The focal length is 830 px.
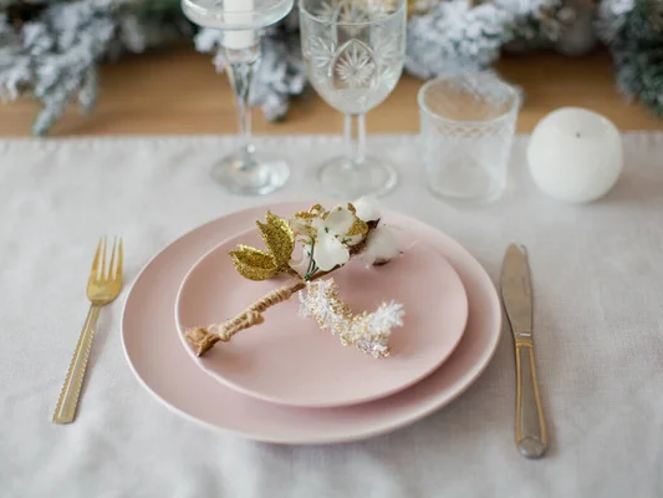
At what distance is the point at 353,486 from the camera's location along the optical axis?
67 cm

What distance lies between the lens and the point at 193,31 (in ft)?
4.23

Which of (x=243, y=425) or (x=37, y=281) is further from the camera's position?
(x=37, y=281)

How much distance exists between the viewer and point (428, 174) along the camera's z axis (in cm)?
103

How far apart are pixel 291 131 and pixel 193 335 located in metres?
0.50

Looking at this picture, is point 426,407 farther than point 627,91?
No

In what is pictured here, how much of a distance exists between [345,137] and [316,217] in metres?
0.33

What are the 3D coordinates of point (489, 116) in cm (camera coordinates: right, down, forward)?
(20, -17, 104)

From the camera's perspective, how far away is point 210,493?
665 mm

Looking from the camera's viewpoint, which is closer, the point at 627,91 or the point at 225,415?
the point at 225,415

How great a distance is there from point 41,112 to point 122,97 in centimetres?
13

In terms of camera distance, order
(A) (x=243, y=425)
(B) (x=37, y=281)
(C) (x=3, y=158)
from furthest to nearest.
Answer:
(C) (x=3, y=158)
(B) (x=37, y=281)
(A) (x=243, y=425)

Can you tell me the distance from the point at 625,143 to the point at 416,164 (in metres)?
0.27

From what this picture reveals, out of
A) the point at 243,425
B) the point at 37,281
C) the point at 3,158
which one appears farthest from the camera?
the point at 3,158

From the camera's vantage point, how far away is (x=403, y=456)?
0.69m

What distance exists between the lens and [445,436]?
70 centimetres

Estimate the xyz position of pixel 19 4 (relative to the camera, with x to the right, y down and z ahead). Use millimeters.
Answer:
(-470, -368, 1238)

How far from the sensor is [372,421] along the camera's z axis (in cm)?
67

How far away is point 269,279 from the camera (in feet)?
2.64

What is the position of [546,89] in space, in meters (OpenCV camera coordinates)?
(0.31, -0.23, 1.21)

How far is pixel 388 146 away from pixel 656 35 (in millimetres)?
422

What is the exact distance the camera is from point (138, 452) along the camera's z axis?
694 mm

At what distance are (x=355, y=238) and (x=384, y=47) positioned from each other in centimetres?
28
